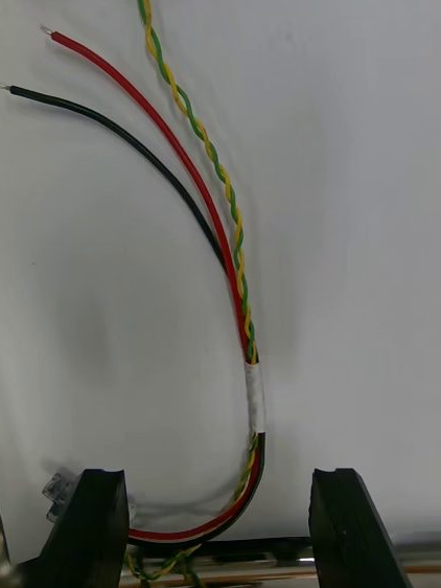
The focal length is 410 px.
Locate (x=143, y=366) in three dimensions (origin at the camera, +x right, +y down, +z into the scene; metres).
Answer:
(-0.023, 0.022, 0.126)

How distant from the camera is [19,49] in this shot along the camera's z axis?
0.10 m

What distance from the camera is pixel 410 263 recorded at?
0.12 metres

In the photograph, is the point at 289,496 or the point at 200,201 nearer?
the point at 200,201

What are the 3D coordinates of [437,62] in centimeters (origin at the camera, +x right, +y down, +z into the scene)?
(5.2, -5.6, 9.7)

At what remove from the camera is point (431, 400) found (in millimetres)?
132

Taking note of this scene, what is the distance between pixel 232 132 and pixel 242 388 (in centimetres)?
7.5

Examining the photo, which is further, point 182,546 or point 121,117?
point 182,546

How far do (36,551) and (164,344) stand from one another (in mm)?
97

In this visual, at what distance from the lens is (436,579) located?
14.4 cm

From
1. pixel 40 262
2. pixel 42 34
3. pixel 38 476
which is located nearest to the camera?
pixel 42 34

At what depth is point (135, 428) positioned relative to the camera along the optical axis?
0.14 m

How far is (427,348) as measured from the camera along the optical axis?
0.411 feet

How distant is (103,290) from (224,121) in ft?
0.18

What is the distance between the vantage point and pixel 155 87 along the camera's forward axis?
9.8 centimetres

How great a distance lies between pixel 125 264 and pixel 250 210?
3.7cm

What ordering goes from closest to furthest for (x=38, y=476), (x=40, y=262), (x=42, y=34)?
(x=42, y=34)
(x=40, y=262)
(x=38, y=476)

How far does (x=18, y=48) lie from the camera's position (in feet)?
0.31

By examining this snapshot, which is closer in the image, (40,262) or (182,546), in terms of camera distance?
(40,262)

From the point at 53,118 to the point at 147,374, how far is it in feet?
0.25

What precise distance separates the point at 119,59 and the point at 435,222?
3.60 inches

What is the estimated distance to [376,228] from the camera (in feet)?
0.37

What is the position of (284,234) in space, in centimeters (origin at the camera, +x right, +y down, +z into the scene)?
(1.7, -1.6, 11.2)
